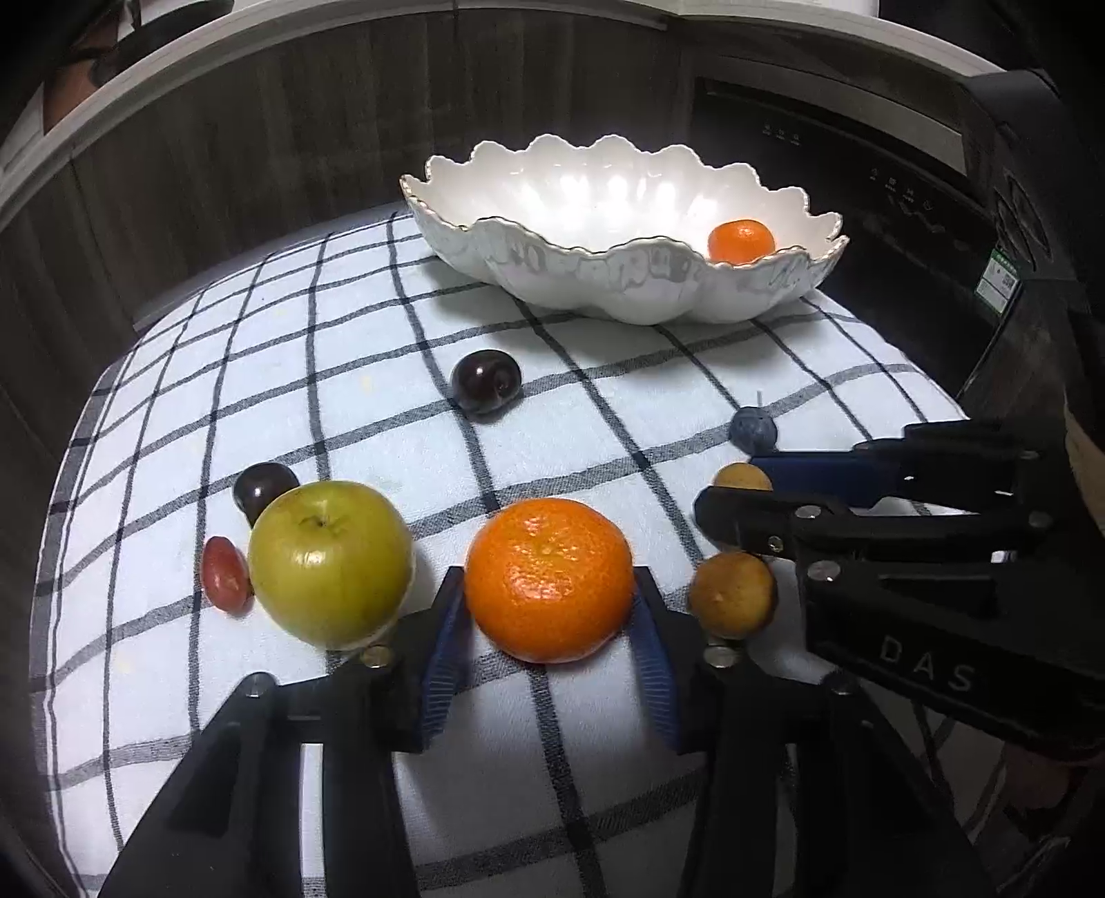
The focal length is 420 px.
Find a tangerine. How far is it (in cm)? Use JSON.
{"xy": [550, 568], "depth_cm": 9.6}
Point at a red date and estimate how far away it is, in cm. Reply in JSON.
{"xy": [224, 575], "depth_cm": 11.1}
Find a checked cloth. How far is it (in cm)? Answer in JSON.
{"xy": [316, 360], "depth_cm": 19.8}
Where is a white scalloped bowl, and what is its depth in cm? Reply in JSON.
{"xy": [600, 228], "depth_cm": 29.9}
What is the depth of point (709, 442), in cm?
16.6
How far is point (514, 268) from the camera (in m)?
0.167
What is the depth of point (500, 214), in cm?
28.8
